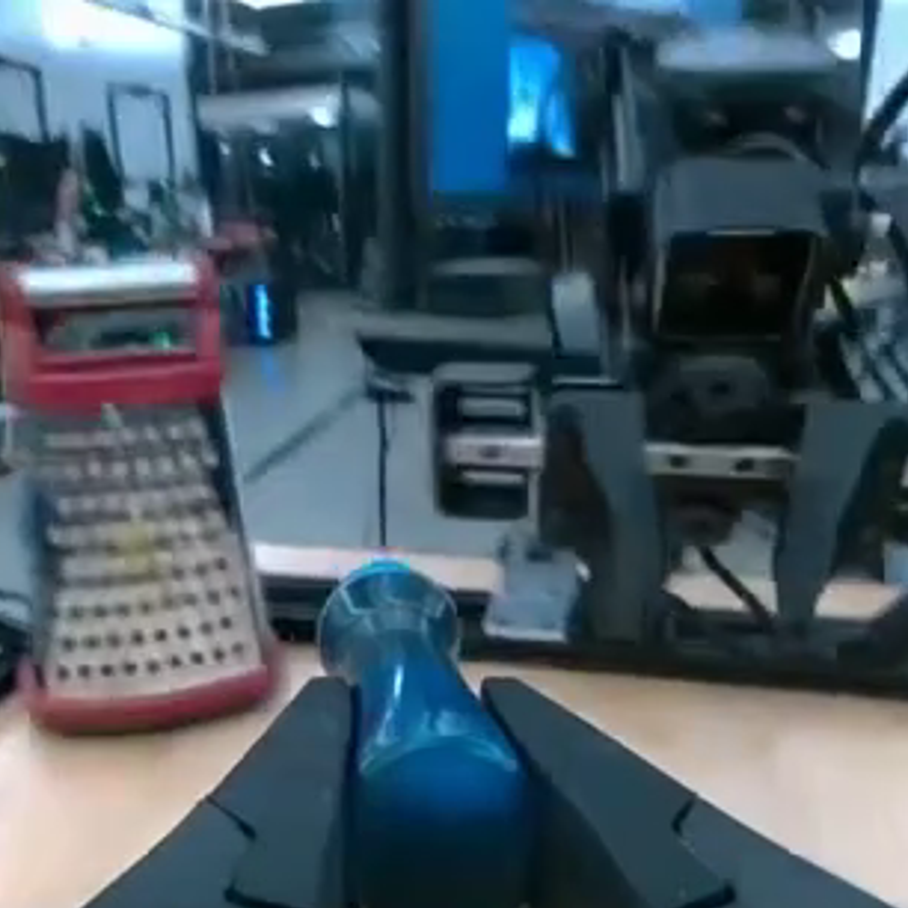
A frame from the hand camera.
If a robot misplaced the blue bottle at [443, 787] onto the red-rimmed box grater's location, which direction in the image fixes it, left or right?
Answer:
right
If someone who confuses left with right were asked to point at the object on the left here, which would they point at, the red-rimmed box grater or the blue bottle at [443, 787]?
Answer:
the blue bottle
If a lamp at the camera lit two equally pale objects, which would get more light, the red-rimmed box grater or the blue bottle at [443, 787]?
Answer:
the blue bottle
